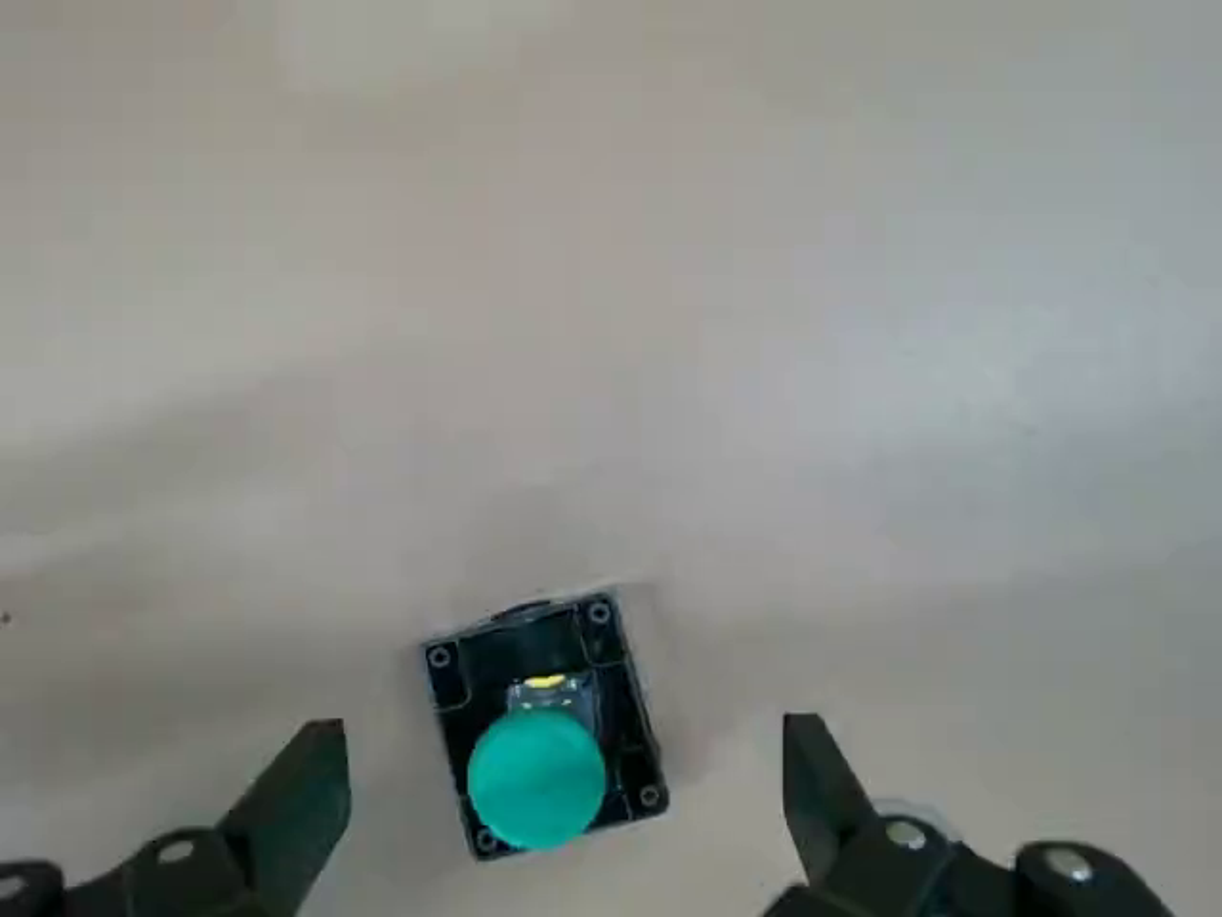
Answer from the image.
Q1. What does the green button measure across? Reply in plain English.
A1. Roughly 1.6 inches.

